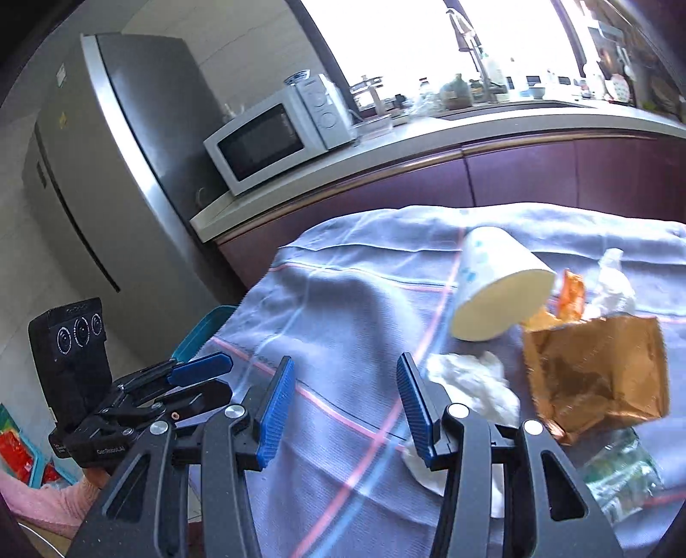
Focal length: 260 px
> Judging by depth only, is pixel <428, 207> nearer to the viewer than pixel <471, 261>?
no
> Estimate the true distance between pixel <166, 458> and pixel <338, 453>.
13 cm
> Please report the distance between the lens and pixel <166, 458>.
5 cm
